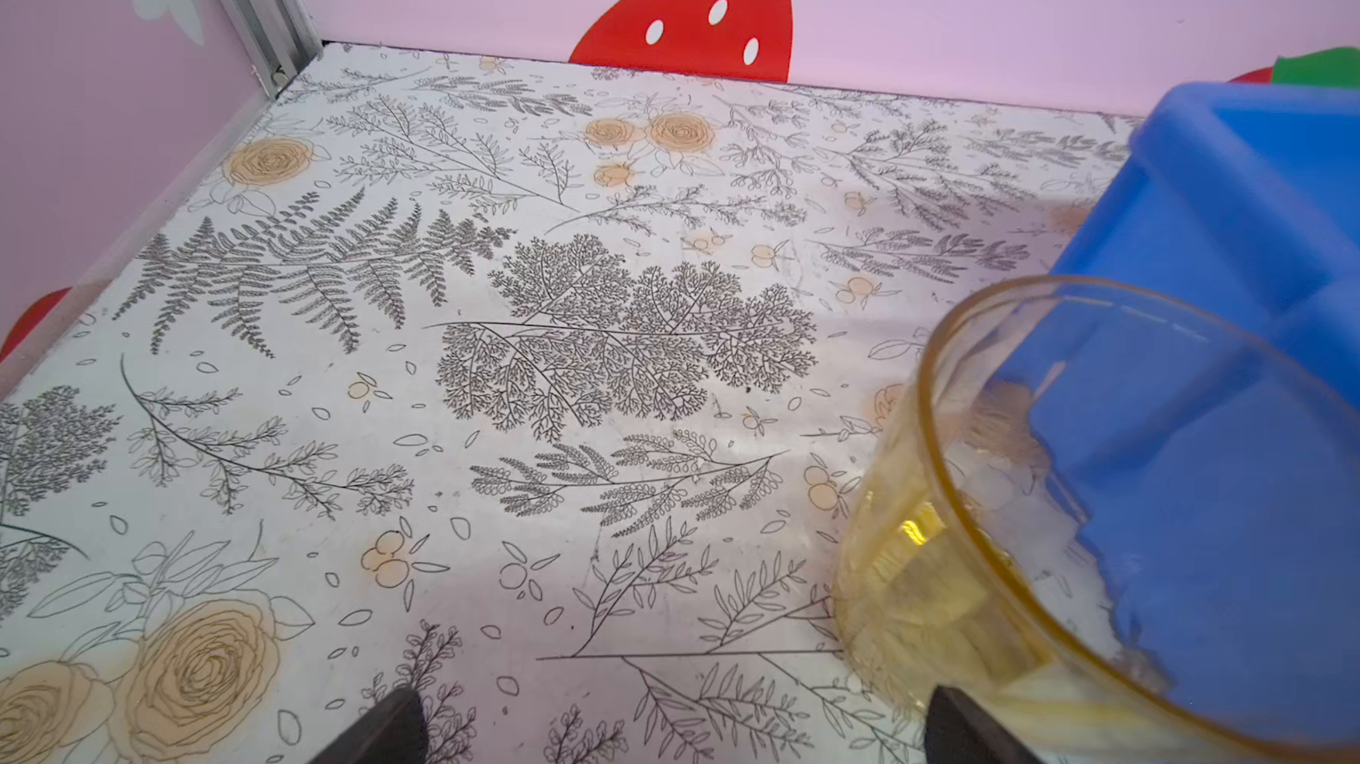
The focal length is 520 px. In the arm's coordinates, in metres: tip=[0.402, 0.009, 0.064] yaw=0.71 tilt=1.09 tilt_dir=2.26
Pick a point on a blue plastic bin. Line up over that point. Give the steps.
Blue plastic bin: at (1268, 212)
Going straight down, the gripper lands at: (670, 754)
Offset right in the image ~ 0.133 m
Offset up in the image ~ 0.087 m
Image right, in the arm's axes = (cos(yaw), sin(yaw)) = (cos(0.71), sin(0.71)) = (0.758, 0.652)
Image up, in the arm's axes = (-sin(yaw), cos(yaw)) = (-0.652, 0.758)
Move = offset right * image right + offset up * image up = 0.133 * (0.758, 0.652) + 0.087 * (-0.652, 0.758) = (0.044, 0.153) m
New position = tip + move = (0.402, 0.009) + (0.044, 0.153) = (0.446, 0.162) m
Length of the move = sqrt(0.044**2 + 0.153**2) = 0.159 m
Lined up already (within 0.02 m)? 0.159 >= 0.02, so no
